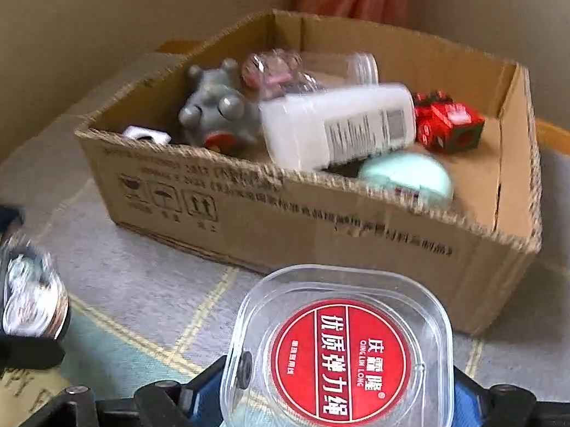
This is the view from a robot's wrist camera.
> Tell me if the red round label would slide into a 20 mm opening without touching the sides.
No
